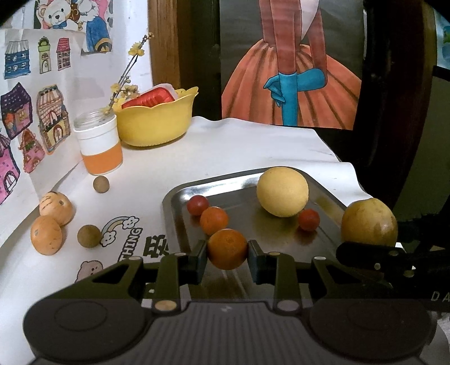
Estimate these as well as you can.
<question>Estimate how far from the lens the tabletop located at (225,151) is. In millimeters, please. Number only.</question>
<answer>390</answer>
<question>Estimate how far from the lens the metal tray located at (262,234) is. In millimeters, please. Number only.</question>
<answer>217</answer>
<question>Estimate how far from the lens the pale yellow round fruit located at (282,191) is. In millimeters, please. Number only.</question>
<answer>211</answer>
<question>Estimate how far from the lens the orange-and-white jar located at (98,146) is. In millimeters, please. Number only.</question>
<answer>298</answer>
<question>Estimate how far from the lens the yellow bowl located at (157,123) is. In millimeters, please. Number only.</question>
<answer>360</answer>
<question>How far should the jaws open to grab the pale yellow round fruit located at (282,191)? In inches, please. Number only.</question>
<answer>2.3</answer>
